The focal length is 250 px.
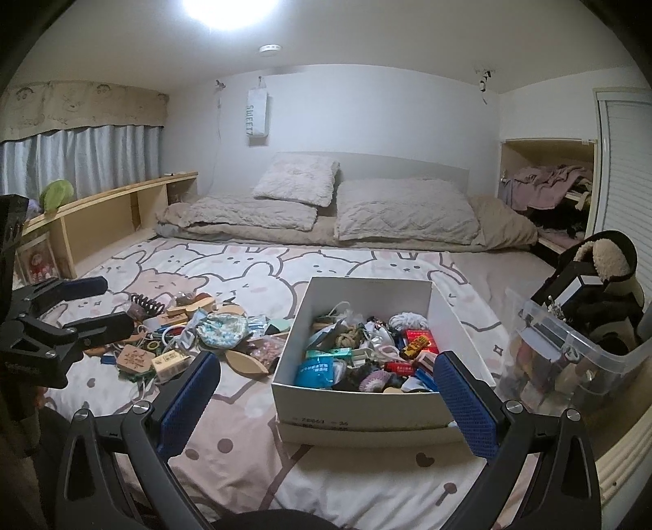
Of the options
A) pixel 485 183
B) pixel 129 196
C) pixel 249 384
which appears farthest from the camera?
pixel 485 183

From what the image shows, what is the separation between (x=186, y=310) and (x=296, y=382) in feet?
1.209

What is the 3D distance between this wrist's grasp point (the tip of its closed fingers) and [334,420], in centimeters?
18.2

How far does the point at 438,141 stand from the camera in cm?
121.3

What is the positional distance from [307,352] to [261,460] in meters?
0.209

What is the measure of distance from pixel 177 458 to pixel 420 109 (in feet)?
5.577

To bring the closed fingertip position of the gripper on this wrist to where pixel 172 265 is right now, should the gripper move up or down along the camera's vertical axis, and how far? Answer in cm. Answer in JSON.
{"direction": "up", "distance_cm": 9.5}

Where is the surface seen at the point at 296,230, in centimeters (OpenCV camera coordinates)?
(-13.7, -22.0, 107.5)

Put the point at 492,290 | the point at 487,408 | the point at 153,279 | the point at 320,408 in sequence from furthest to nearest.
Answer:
the point at 153,279
the point at 492,290
the point at 320,408
the point at 487,408

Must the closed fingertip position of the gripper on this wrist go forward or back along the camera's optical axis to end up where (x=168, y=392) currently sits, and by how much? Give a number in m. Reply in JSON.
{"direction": "back", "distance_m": 0.055}

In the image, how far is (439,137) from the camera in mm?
1201

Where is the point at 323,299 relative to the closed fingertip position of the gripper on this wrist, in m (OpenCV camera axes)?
(-0.011, 0.003, 0.408)

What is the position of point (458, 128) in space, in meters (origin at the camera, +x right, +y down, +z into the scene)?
(0.777, -0.910, 1.157)

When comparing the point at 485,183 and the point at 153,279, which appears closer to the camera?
the point at 153,279

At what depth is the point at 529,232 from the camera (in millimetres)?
937

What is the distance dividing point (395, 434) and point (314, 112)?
1.496m

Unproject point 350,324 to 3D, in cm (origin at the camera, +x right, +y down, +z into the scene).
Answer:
(4.6, 9.0, 51.6)

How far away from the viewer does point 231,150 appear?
1.325 m

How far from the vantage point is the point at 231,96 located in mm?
1162

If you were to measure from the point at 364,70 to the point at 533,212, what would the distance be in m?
1.230

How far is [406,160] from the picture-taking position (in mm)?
1287

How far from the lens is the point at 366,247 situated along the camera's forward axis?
41.51 inches

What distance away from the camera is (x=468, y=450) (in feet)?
0.820

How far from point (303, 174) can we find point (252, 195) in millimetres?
287

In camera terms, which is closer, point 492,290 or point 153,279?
point 492,290

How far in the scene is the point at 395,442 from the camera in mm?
272

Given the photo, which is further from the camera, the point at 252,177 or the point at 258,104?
the point at 252,177
